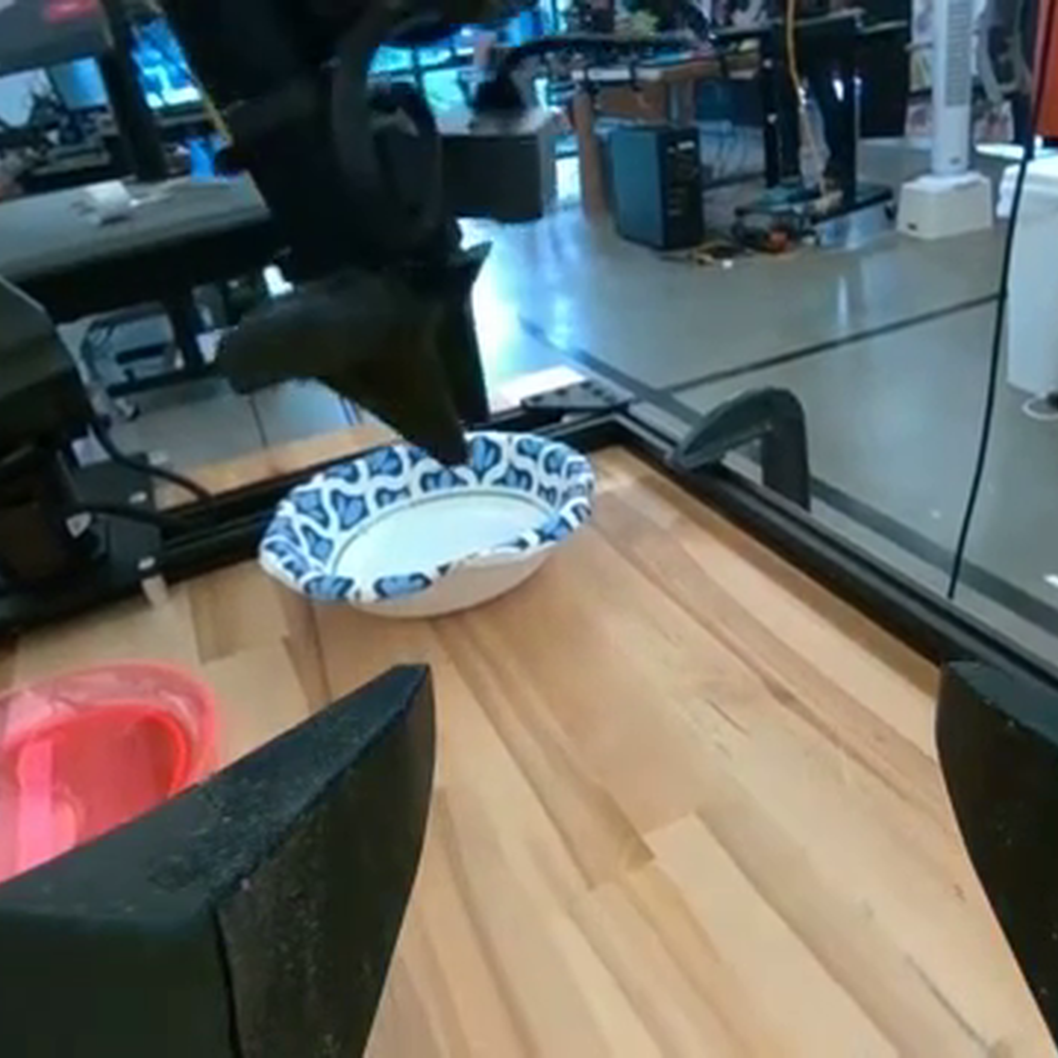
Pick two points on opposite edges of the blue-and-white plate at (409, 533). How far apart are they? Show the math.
Physical size ≈ 17.4 cm
Opposite edges: (258, 552), (590, 504)
Size in pixels = √((590 − 258)² + (552 − 504)²) = 335 px
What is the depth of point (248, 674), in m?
0.474
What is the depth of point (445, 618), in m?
0.498
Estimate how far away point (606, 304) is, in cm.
400.1
